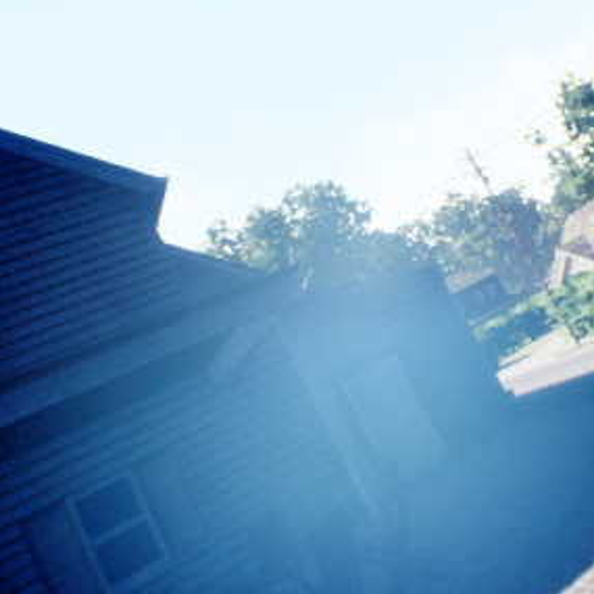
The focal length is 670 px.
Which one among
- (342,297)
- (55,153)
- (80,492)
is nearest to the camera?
(80,492)

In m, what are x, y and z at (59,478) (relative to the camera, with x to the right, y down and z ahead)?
(-3.65, 2.81, 10.89)

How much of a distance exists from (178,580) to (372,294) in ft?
20.2

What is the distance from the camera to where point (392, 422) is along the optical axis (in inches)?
488

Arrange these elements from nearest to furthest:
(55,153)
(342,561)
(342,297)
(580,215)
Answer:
(342,561)
(55,153)
(342,297)
(580,215)

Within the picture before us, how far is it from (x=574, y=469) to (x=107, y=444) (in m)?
7.31

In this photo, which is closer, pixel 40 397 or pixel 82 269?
pixel 40 397

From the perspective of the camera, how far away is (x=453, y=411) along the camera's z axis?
13.1m

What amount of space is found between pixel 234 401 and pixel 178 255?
457 inches

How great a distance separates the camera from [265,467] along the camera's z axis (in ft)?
38.6

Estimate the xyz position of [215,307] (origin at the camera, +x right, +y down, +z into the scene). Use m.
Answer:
(-0.83, 0.11, 7.09)

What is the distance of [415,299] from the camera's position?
13.6m

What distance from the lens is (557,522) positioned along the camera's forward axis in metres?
6.00

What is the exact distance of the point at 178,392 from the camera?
1178cm

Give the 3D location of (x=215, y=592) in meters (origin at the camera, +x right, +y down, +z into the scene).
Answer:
(-1.26, 4.71, 10.95)

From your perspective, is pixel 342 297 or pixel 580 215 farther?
pixel 580 215

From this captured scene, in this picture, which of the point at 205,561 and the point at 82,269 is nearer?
the point at 205,561

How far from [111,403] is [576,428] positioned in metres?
6.89

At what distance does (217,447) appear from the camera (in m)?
11.7

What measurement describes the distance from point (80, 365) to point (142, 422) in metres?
5.14

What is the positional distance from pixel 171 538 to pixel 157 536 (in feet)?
0.77

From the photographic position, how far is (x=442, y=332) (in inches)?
534

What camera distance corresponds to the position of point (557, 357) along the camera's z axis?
33636 mm
